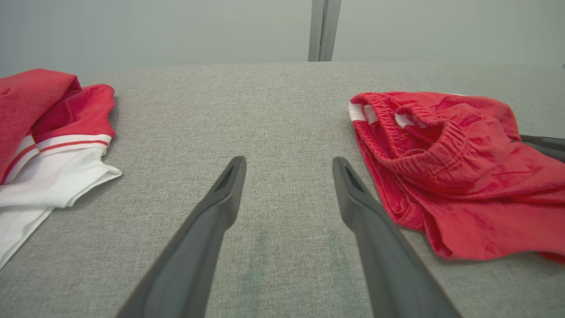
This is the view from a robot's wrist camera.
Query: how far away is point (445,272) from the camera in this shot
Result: Point (445,272) is at a depth of 0.129 m.
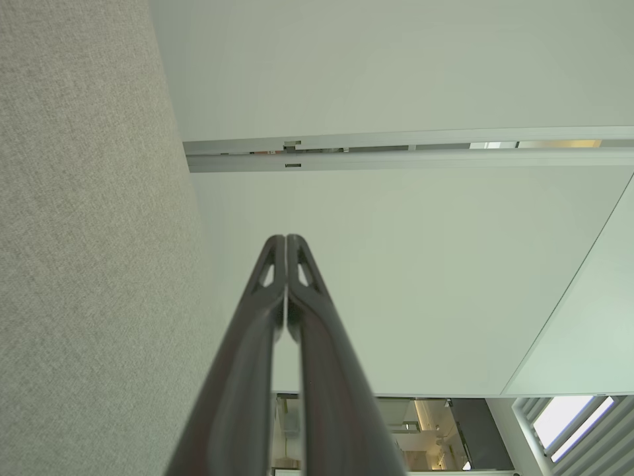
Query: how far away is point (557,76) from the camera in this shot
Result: Point (557,76) is at a depth of 0.614 m.
